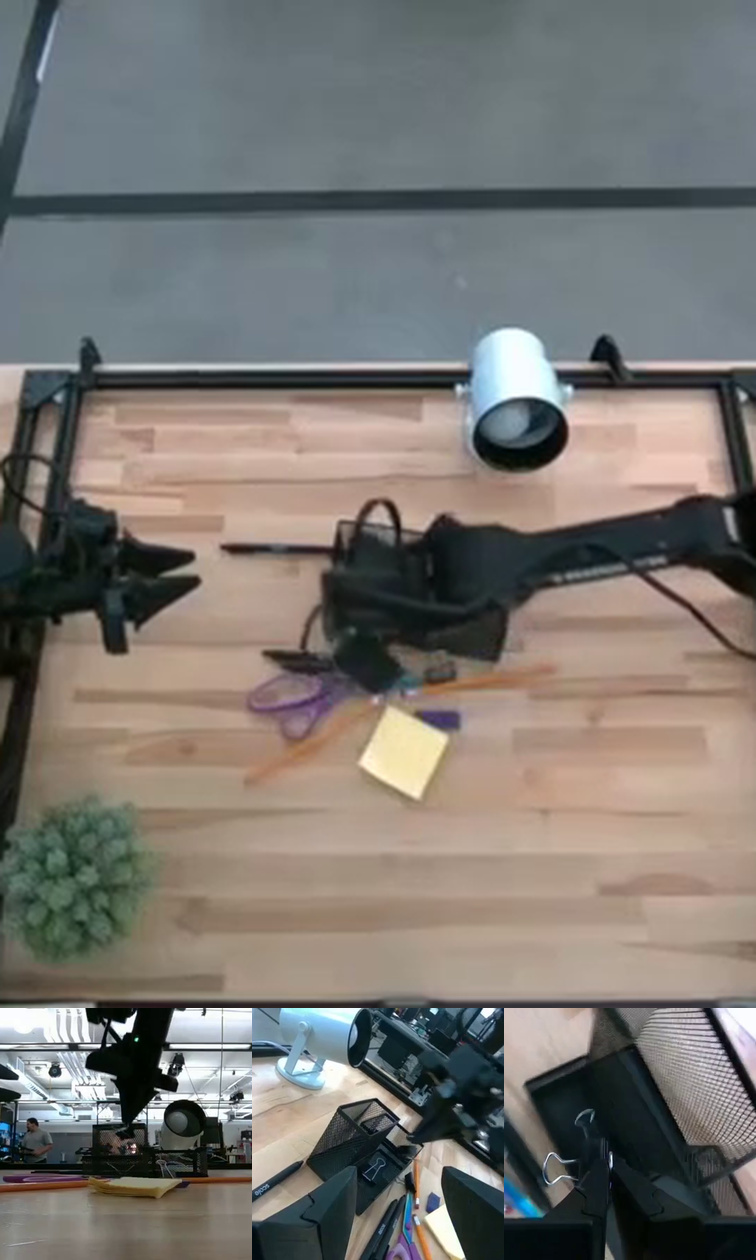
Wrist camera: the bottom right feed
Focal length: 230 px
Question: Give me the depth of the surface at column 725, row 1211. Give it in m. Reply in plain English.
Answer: Approximately 0.245 meters.

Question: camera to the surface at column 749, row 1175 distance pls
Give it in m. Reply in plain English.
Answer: Its depth is about 0.250 meters.

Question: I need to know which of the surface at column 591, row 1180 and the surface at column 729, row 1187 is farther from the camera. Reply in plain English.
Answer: That would be the surface at column 729, row 1187.

